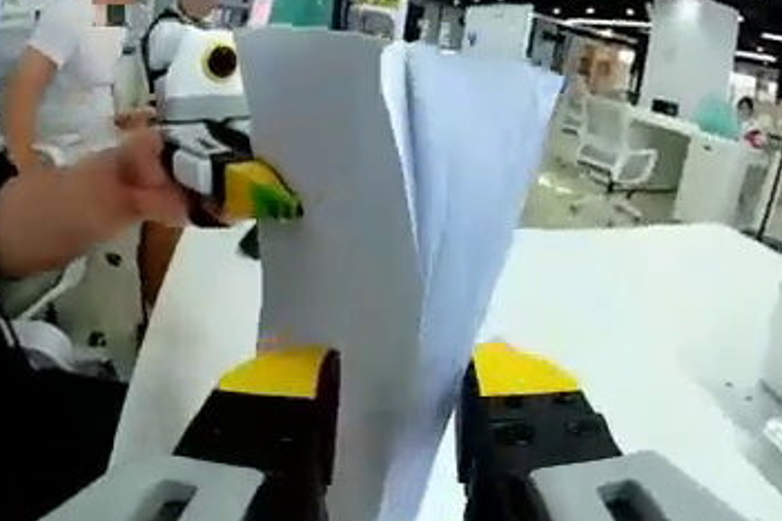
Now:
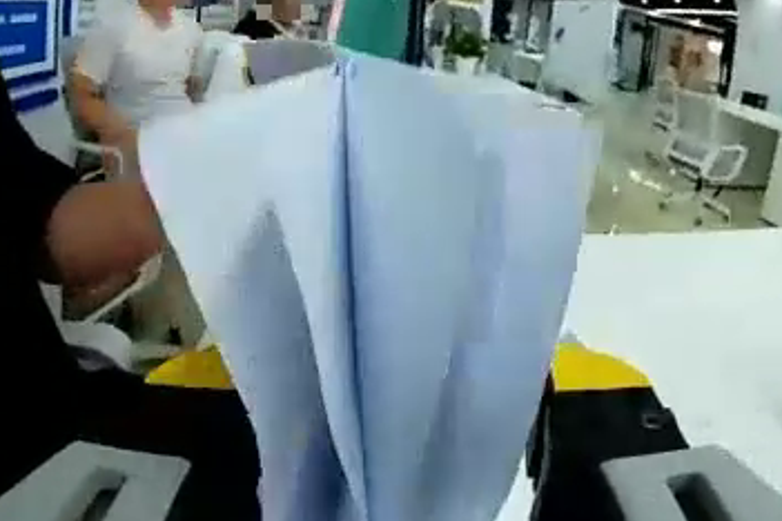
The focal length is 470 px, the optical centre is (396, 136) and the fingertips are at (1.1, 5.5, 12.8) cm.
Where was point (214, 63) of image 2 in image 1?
[175, 52]
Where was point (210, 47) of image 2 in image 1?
[168, 38]
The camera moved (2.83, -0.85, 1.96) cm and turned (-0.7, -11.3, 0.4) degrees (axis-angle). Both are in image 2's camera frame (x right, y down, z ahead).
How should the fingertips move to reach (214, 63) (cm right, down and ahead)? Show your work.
Match in image 1: (175, 52)
Lens distortion: too large to triangulate
Depth: about 30.1 cm
Right of the camera: about -12.4 cm
Down from the camera: about -5.0 cm
From the fingertips = (right, down, depth) - fingertips = (-12.4, -5.0, 30.1) - (1.1, 5.5, 12.8) = (-13.5, -10.5, 17.3) cm
Would the fingertips close on that exact spot? no
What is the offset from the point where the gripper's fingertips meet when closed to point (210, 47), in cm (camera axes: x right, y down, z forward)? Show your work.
Match in image 1: (168, 38)
Lens distortion: too large to triangulate
Depth: about 30.6 cm
Right of the camera: about -13.0 cm
Down from the camera: about -6.2 cm
From the fingertips = (right, down, depth) - fingertips = (-13.0, -6.2, 30.6) - (1.1, 5.5, 12.8) = (-14.1, -11.7, 17.8) cm
Would the fingertips close on that exact spot? no
